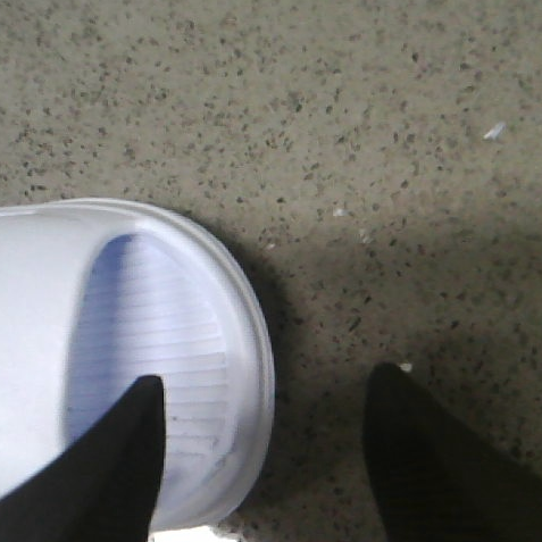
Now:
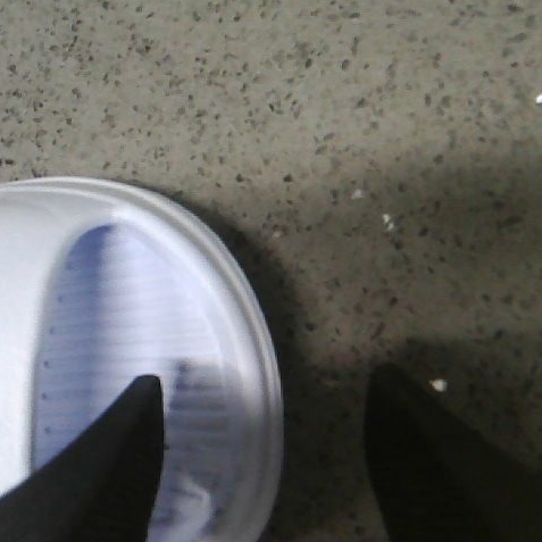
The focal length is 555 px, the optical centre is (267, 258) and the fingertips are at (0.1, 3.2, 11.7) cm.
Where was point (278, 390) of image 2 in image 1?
[272, 373]
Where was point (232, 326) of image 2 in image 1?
[237, 319]
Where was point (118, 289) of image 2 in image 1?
[136, 288]
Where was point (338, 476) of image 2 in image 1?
[319, 446]
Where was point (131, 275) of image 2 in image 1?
[148, 276]
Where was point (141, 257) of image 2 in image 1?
[158, 261]
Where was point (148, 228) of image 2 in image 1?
[166, 237]
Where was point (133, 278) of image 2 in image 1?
[150, 279]
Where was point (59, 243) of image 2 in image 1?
[91, 247]
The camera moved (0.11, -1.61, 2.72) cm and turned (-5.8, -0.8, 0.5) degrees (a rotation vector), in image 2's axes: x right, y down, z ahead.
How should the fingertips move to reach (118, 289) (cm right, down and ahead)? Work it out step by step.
In image 1: (136, 288)
Lens distortion: small
Without the rotation = (136, 288) rotated by (5.8, 0.8, -0.5) degrees = (144, 233)
Shift in y = 233 - 289 = -56 px
Pixels from centre = 233 - 258 = -25 px
Depth = (focal length * move down - pixels from centre * move ahead) / shift = (555 * (-1.61) - (-25) * 2.72) / (-56) = (-893.55 - (-68)) / (-56) = -825.55 / (-56) = 14.7 cm
Right of the camera = (x - centre x) * depth / focal length = (118 - 267) * 14.7 / 555 = -3.9 cm
Down from the camera = (y - centre y) * depth / focal length = (289 - 258) * 14.7 / 555 = 0.8 cm
Offset = (right, down, depth) - fingertips = (-3.9, 0.8, 14.7) - (0.1, 3.2, 11.7) = (-4.0, -2.4, 3.0) cm
Between the fingers? no
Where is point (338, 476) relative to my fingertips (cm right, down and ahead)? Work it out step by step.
In image 1: (319, 446)
Lens distortion: small
Without the rotation = (319, 446) rotated by (5.8, 0.8, -0.5) degrees = (327, 385)
Shift in y = 385 - 476 = -91 px
Pixels from centre = 385 - 258 = 127 px
Depth = (focal length * move down - pixels from centre * move ahead) / shift = (555 * (-1.61) - 127 * 2.72) / (-91) = (-893.55 - 345.44) / (-91) = -1238.99 / (-91) = 13.6 cm
Right of the camera = (x - centre x) * depth / focal length = (338 - 267) * 13.6 / 555 = 1.7 cm
Down from the camera = (y - centre y) * depth / focal length = (476 - 258) * 13.6 / 555 = 5.3 cm
Offset = (right, down, depth) - fingertips = (1.7, 5.3, 13.6) - (0.1, 3.2, 11.7) = (1.6, 2.1, 1.9) cm
Between the fingers? no
